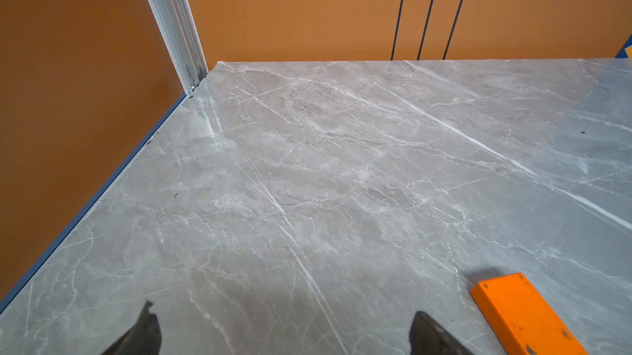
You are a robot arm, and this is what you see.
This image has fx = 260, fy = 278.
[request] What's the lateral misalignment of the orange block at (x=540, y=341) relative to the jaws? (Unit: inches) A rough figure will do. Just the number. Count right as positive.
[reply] +5
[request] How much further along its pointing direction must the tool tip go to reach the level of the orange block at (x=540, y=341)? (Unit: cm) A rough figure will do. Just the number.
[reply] 2
